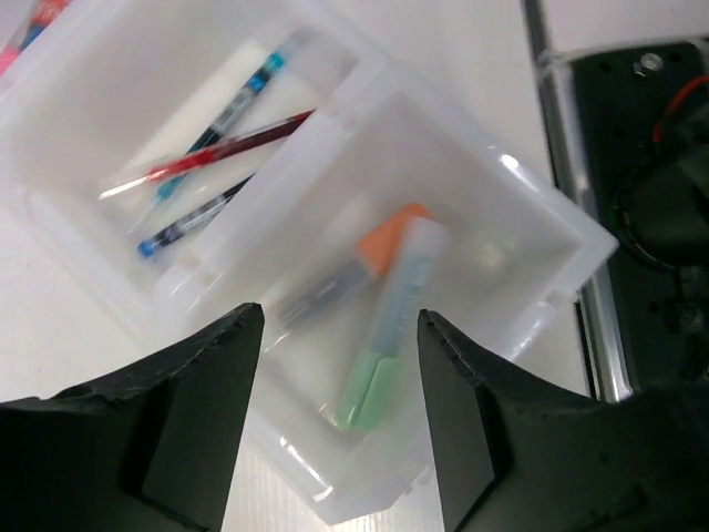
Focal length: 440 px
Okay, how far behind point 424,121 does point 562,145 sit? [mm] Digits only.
70

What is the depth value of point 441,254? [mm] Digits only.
250

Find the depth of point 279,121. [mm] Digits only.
257

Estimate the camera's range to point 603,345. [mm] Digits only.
243

